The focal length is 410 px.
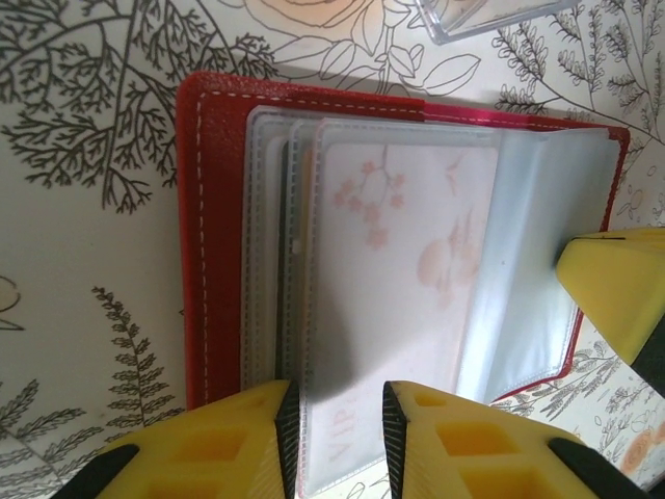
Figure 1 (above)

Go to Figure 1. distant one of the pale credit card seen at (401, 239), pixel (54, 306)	the pale credit card seen at (401, 239)
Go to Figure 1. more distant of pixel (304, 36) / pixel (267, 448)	pixel (304, 36)
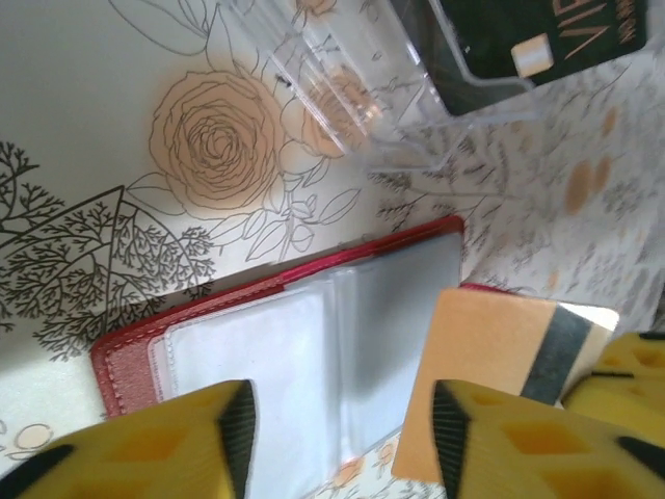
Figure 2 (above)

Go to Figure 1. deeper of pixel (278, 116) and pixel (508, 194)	pixel (508, 194)
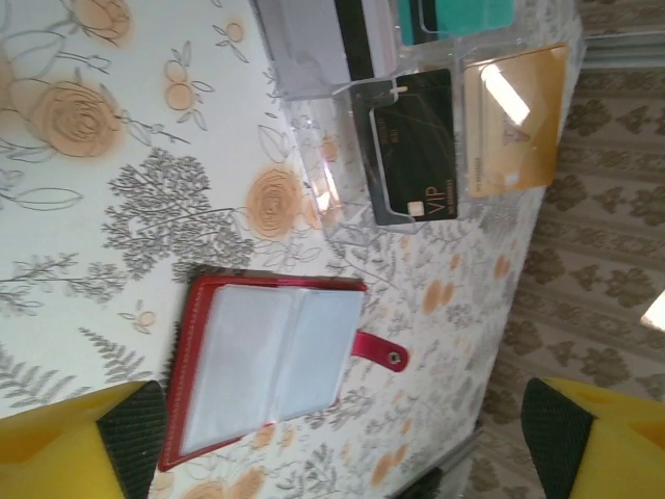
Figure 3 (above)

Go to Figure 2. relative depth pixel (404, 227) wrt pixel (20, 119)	0.09 metres
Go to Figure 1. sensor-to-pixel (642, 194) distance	0.18 metres
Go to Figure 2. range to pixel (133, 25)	0.09 metres
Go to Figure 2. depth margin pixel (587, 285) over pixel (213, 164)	0.23 metres
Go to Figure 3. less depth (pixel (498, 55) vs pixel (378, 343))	pixel (498, 55)
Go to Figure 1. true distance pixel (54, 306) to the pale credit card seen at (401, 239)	0.07 metres
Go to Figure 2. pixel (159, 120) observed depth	0.10 metres
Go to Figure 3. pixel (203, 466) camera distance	0.24 metres
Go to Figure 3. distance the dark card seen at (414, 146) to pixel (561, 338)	0.65 metres
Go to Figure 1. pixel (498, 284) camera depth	0.13 metres
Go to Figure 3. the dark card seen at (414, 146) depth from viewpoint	0.23 metres
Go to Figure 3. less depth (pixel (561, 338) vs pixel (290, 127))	pixel (290, 127)
